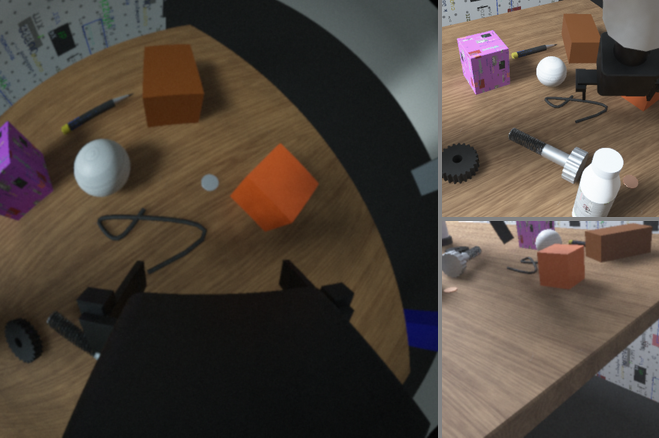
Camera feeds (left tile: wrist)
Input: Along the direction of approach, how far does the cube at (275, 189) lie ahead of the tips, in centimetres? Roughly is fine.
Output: 4 centimetres
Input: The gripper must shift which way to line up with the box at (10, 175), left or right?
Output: left
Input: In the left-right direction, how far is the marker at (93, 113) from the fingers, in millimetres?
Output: left: 148 millimetres
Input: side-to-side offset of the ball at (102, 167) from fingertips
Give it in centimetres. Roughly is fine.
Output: left: 9 centimetres
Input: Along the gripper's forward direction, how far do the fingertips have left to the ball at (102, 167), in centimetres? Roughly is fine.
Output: 4 centimetres
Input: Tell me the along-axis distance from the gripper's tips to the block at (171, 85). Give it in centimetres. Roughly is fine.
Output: 9 centimetres
